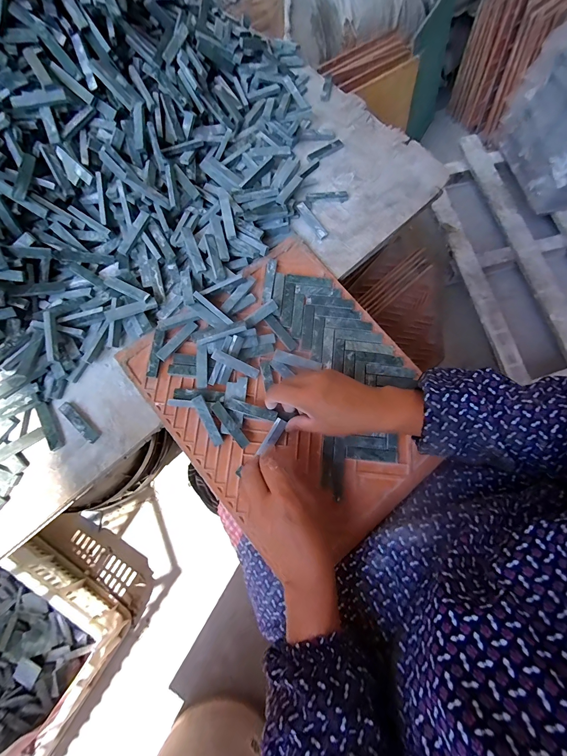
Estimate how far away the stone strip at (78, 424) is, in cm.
37.4
